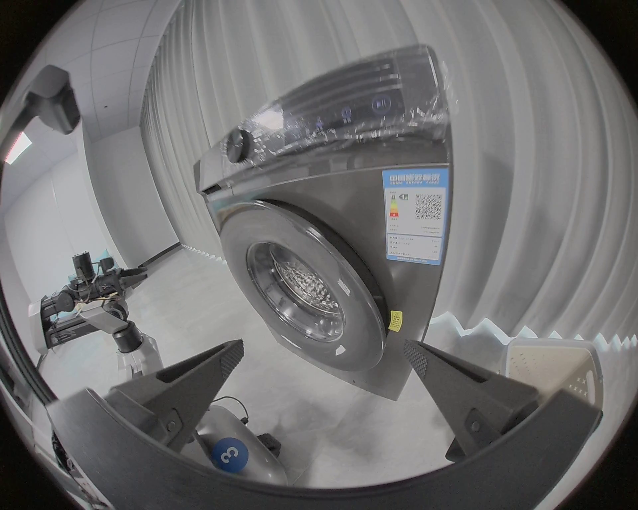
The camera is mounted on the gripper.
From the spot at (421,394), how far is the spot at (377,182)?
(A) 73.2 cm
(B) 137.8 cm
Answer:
A
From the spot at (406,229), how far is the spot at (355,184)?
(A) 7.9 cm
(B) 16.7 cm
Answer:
A
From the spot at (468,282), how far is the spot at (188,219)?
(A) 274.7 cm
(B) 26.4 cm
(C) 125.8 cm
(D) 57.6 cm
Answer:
A
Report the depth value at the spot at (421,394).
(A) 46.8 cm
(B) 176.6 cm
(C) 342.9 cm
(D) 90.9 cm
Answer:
A
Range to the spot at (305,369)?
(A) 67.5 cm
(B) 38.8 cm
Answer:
A
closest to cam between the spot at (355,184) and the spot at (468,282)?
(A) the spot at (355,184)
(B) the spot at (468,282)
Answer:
A
